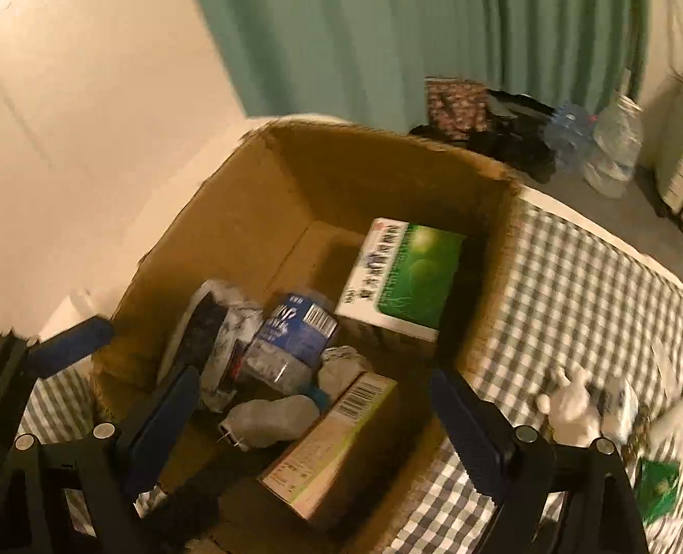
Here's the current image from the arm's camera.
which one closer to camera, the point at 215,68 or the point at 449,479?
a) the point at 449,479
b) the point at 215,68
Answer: a)
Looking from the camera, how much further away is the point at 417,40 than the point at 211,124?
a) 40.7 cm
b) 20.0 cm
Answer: a)
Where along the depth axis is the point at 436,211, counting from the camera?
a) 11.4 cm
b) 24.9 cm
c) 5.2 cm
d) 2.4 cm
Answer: b)
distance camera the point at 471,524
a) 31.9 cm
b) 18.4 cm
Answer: b)
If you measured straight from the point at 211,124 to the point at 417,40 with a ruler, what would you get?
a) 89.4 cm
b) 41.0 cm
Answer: a)
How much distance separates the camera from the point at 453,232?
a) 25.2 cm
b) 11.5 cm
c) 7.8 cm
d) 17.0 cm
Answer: a)
